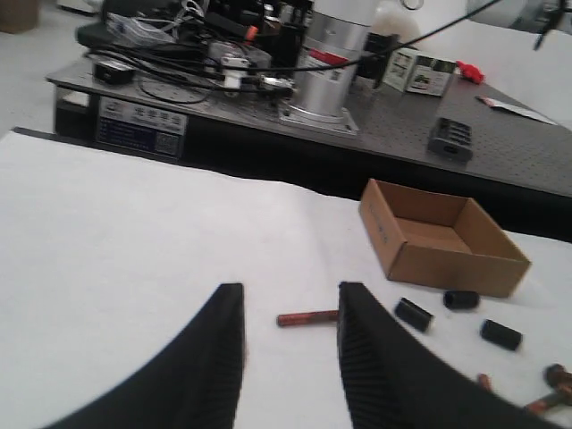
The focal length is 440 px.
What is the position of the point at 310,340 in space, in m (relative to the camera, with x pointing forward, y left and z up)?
(0.362, -0.019, -0.118)

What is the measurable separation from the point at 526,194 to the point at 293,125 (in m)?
0.380

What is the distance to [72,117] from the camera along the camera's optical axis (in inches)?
22.83

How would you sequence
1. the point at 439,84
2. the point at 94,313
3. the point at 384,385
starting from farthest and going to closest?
the point at 439,84 > the point at 94,313 > the point at 384,385

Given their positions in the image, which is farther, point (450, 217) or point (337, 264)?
point (450, 217)

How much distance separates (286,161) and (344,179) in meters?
0.093

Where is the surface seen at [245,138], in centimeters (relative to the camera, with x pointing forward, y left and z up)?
(63.2, 6.0, 8.3)

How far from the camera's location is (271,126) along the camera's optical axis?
25.15 inches

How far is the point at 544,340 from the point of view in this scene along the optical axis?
44.4 cm

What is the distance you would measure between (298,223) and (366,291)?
1.364 ft

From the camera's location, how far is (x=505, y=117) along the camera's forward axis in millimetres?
1154

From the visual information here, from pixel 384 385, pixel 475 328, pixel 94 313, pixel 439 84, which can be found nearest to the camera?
pixel 384 385

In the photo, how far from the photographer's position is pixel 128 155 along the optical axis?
0.576 meters

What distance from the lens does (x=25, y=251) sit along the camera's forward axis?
1.214 ft

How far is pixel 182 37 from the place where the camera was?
0.813m

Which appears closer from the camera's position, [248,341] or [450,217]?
[248,341]

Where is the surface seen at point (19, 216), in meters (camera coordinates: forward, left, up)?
(0.409, 0.246, -0.020)

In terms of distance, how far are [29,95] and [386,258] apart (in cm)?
244.5

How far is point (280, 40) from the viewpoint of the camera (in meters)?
0.888

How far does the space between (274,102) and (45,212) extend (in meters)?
0.411

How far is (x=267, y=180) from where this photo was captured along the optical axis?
663 mm

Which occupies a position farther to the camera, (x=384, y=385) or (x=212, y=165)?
(x=212, y=165)

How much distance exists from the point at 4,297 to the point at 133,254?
0.105 metres
